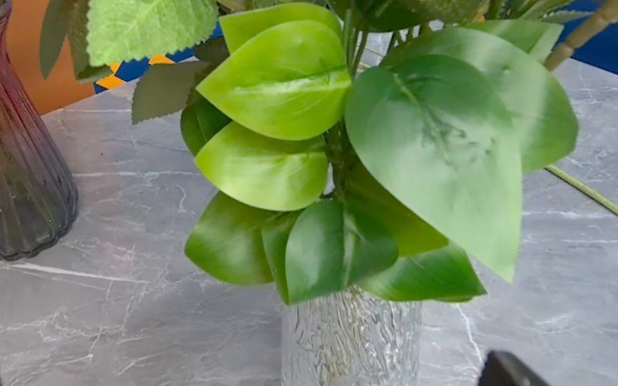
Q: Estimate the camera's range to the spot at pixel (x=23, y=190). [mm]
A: about 420 millimetres
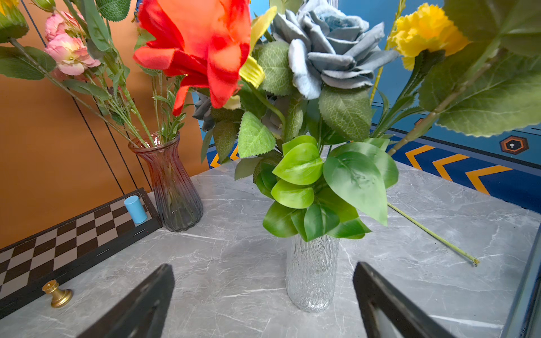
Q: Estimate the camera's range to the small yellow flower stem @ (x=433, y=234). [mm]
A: about 405 millimetres
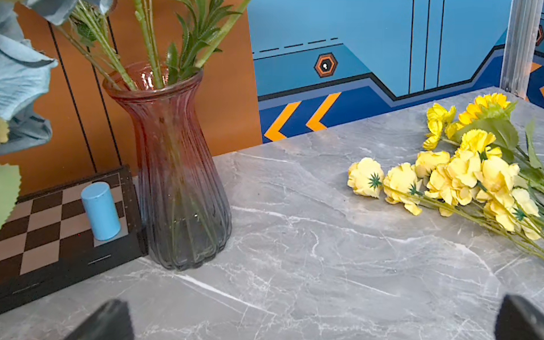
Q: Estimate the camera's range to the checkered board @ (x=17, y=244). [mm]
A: about 506 millimetres
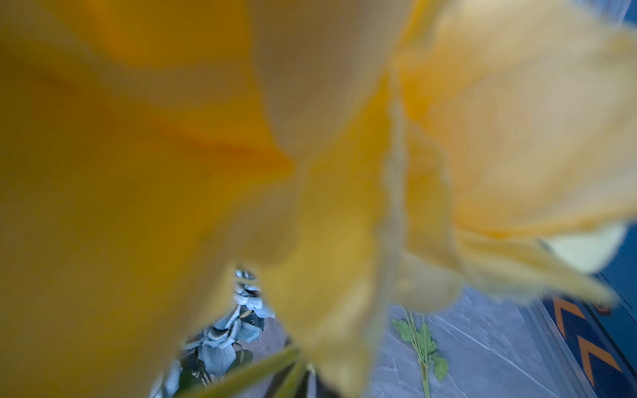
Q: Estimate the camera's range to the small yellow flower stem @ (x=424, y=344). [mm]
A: about 498 millimetres
